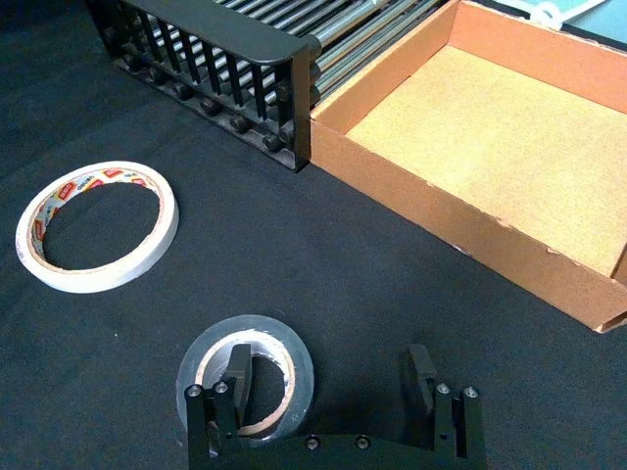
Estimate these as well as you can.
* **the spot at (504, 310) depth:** 20 centimetres
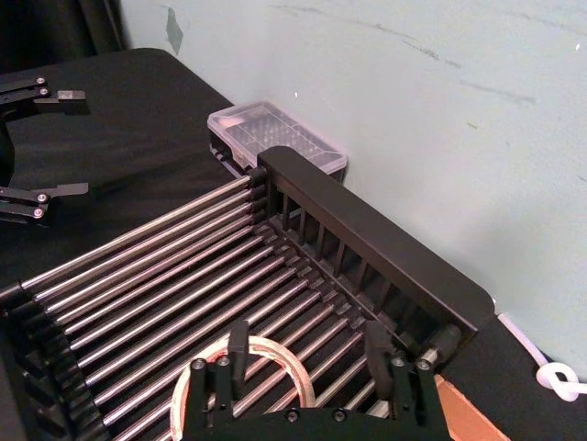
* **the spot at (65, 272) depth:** 24 centimetres
